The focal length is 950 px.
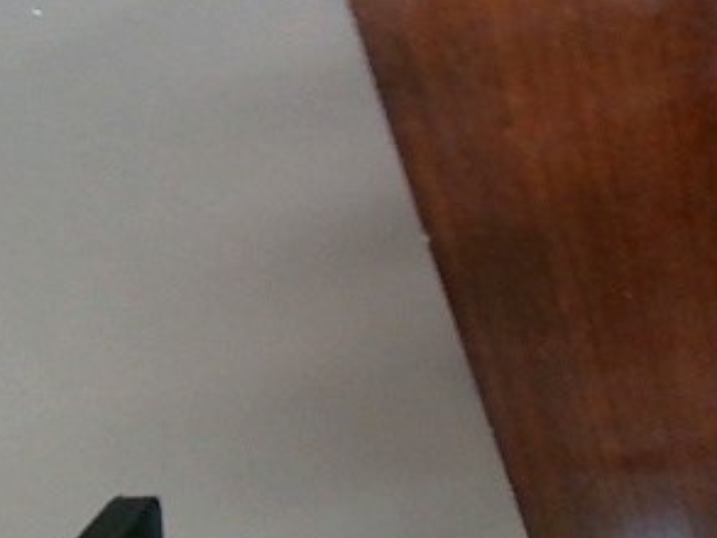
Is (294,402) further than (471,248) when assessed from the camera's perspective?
Yes

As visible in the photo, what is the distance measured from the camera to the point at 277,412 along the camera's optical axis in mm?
606

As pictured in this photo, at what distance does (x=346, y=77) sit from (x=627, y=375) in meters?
0.25

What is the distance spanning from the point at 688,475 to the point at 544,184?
12.8cm

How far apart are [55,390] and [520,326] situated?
0.38 meters

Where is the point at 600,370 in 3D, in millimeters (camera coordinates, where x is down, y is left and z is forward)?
(36, -86, 333)

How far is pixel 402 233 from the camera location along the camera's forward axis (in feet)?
1.79

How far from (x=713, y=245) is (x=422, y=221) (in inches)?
3.89

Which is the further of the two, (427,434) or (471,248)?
(427,434)

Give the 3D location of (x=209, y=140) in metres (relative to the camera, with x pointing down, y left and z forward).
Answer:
(-0.072, 0.081, 0.538)

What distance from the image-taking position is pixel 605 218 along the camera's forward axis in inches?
12.17

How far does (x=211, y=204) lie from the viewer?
554 mm

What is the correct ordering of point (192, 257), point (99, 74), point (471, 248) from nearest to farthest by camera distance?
point (471, 248), point (99, 74), point (192, 257)

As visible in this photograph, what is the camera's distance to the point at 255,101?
1.722 ft

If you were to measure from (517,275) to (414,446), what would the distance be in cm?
30.3

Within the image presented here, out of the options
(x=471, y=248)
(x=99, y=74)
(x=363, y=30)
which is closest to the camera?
(x=363, y=30)

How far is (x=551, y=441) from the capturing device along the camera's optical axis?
0.35 metres

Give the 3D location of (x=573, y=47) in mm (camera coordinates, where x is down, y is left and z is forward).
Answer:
(-69, -67, 287)

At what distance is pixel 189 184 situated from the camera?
550 mm

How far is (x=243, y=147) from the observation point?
53.7 centimetres

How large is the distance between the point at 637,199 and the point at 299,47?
0.26 metres

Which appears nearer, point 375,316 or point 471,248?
point 471,248

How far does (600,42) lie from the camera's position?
0.28m
